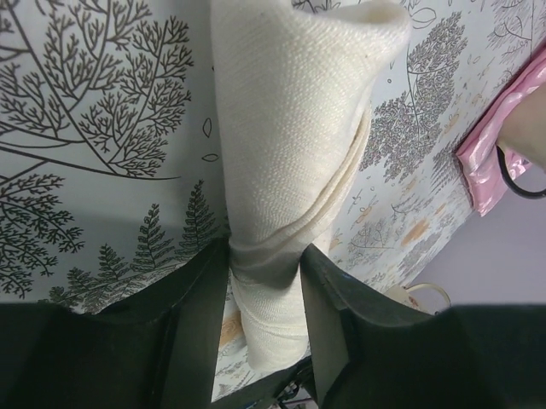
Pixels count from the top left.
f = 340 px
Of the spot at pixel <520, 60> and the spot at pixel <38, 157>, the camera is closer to the spot at pixel <38, 157>.
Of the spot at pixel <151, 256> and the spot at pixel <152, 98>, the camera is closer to the spot at pixel <152, 98>.
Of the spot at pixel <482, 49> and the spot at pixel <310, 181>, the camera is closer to the spot at pixel <310, 181>.
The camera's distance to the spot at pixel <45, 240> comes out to 9.5 centimetres.
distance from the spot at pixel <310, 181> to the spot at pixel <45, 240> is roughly 8.0 centimetres
